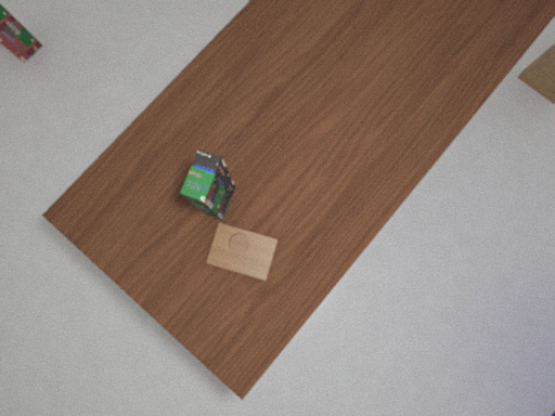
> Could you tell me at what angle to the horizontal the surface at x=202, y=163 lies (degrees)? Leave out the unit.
0
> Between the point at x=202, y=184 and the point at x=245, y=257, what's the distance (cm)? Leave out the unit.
26.5
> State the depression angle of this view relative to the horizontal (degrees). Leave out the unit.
80
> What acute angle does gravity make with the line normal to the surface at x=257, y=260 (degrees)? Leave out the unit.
0
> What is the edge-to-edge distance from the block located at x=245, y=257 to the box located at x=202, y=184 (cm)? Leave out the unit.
0.9
